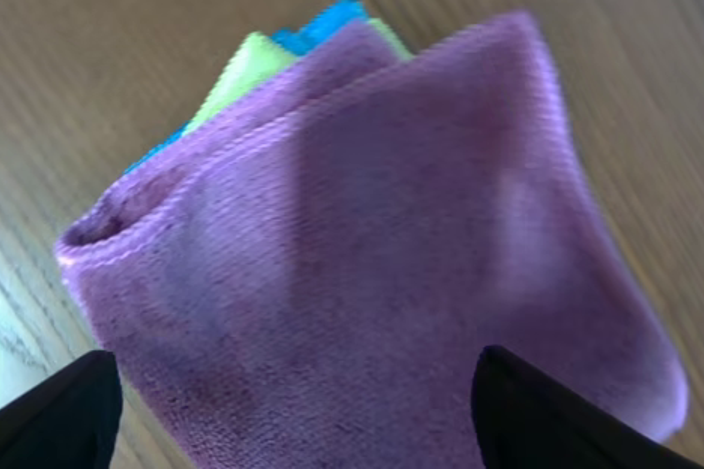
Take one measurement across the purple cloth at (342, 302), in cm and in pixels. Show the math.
Physical size: about 12.5 cm
Opposite edges: (139, 389), (590, 197)
Size in pixels = sqrt((590 - 139)^2 + (389 - 197)^2) = 490 px
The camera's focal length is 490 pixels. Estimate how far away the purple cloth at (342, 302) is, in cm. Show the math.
Depth = focal length * physical size / size in pixels = 490 * 12.5 / 490 = 12.5 cm
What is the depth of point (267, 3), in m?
0.215
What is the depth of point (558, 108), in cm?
11.4
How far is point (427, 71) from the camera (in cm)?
11.3
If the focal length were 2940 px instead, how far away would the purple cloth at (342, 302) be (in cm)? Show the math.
Depth = focal length * physical size / size in pixels = 2940 * 12.5 / 490 = 75.0 cm
